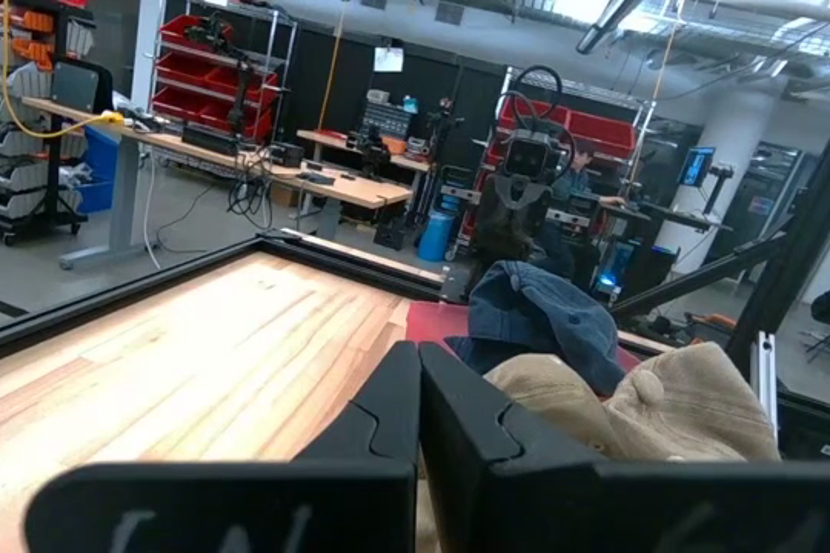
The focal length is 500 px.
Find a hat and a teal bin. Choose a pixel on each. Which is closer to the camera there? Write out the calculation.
Hat: pixel (681, 413), depth ~ 27.8 cm
Teal bin: pixel (432, 248), depth ~ 451.8 cm
Compare the depths: 27.8 < 451.8
Answer: hat
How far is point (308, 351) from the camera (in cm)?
53.4
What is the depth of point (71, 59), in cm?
242.3
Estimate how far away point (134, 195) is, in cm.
283.3
